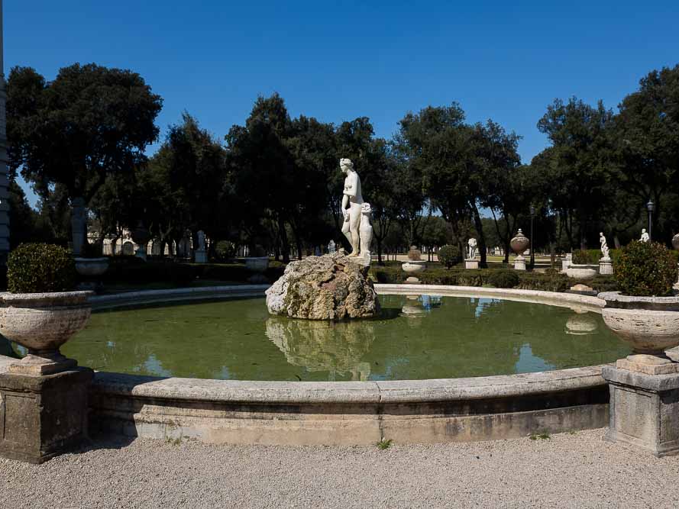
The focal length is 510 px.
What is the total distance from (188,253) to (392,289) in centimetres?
5455

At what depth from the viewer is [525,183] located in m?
42.2

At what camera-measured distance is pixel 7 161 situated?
24772mm

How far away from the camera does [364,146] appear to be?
1625 inches

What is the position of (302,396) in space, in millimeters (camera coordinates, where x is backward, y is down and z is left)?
(-4697, 1309, 336)

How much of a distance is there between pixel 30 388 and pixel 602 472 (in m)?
4.96

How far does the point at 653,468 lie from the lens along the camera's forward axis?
4.27 metres

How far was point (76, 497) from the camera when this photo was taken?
388 centimetres

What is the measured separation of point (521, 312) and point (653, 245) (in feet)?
27.1

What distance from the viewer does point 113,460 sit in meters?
4.50

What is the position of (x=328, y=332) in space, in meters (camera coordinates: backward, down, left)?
(-9.98, 1.53, 0.21)

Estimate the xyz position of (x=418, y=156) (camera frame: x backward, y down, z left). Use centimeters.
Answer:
(-4002, -772, -628)

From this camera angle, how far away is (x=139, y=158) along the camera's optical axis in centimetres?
3581

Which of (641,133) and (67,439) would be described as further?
(641,133)

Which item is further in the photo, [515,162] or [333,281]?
[515,162]

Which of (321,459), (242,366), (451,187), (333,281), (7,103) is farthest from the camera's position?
(451,187)

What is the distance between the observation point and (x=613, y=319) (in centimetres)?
481

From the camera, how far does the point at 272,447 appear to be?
15.5ft

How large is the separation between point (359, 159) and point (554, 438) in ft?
121

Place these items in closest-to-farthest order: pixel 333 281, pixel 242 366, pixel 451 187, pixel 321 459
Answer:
pixel 321 459
pixel 242 366
pixel 333 281
pixel 451 187

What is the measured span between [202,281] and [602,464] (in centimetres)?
2179

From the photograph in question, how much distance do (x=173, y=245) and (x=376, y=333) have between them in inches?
2952
